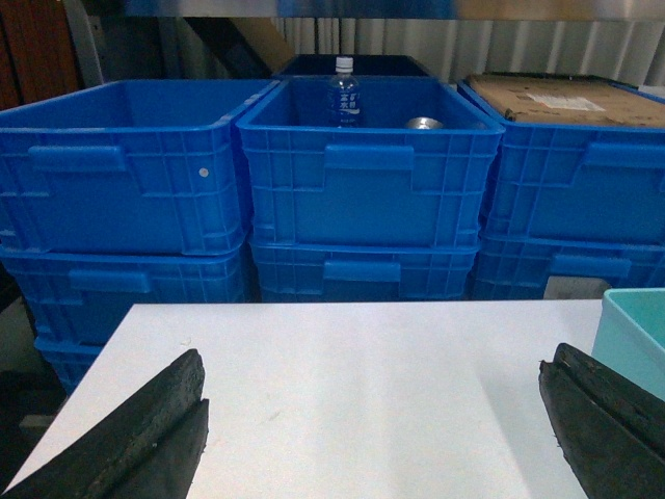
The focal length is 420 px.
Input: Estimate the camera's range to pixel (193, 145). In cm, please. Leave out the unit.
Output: 45.8
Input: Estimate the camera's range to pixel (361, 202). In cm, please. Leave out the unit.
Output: 53.0
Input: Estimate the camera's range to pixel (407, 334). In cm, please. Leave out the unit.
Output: 49.2
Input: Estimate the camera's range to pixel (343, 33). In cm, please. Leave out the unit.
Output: 178.9
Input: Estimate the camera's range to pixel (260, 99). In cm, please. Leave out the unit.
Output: 61.8
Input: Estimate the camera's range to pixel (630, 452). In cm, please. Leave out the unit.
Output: 7.8
